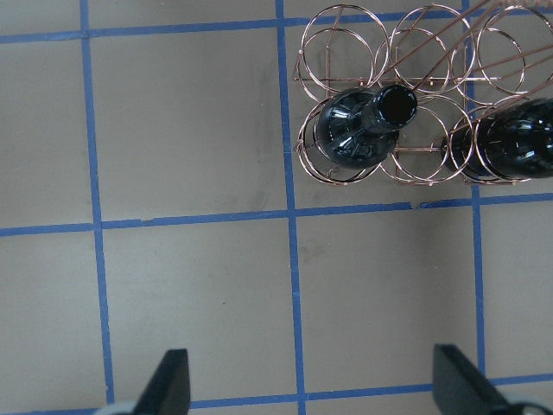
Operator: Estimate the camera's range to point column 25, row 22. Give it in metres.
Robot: 0.490
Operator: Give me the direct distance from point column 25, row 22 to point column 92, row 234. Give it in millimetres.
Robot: 274
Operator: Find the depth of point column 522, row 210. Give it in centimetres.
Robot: 51.7
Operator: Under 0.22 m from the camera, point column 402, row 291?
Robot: No
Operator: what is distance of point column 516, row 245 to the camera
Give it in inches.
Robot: 20.4
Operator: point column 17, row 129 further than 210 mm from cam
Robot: Yes
